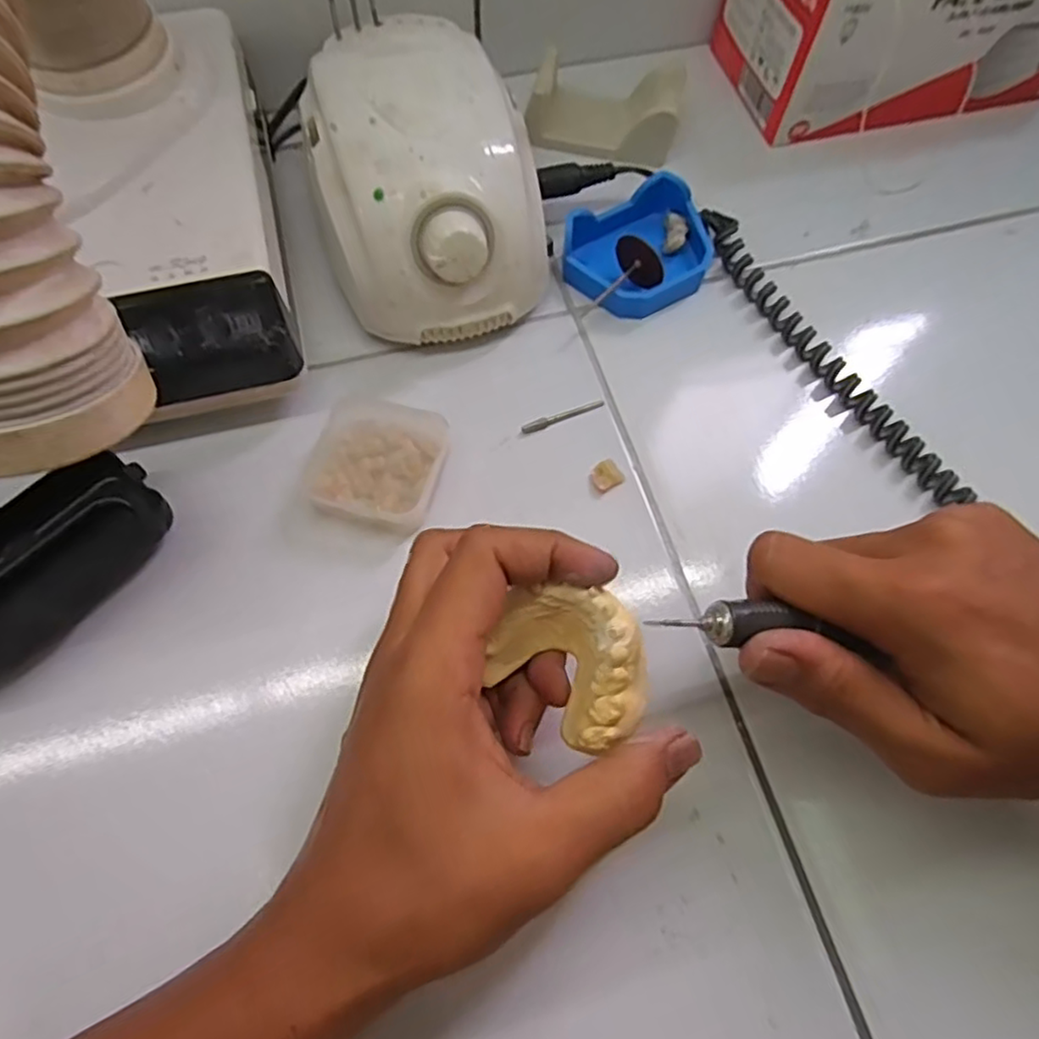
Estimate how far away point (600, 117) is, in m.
0.379
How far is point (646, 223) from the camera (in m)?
0.347
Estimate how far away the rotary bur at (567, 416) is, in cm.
32.9
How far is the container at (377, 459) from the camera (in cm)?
30.7
